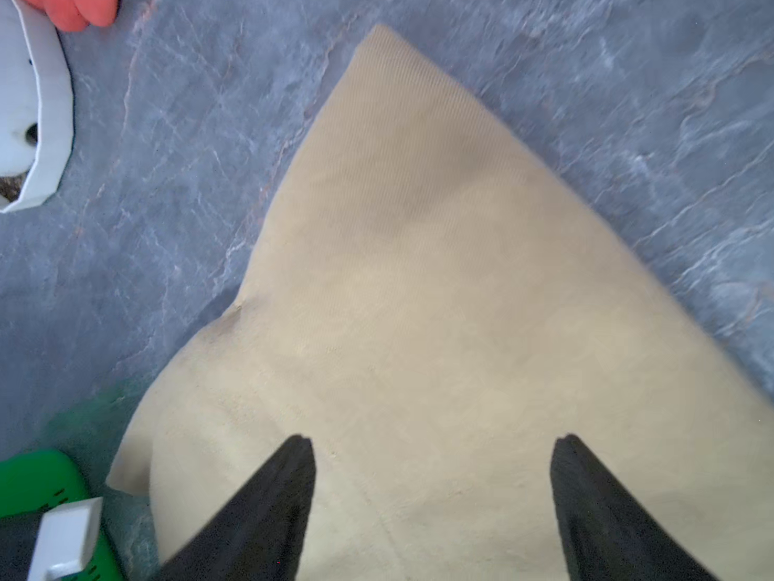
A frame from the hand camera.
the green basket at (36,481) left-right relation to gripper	left
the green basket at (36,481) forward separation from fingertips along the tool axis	0.113m
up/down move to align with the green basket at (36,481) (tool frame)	0.183m down
